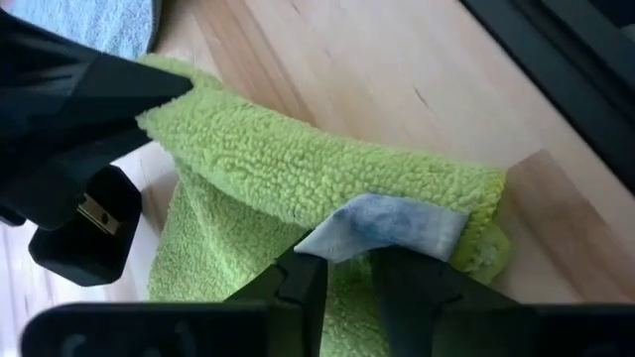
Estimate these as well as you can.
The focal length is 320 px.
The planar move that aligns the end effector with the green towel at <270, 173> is 2.6 cm to the left and 2.2 cm up.
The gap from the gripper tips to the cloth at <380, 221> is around 2.5 cm.
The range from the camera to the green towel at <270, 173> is 10.5 cm.
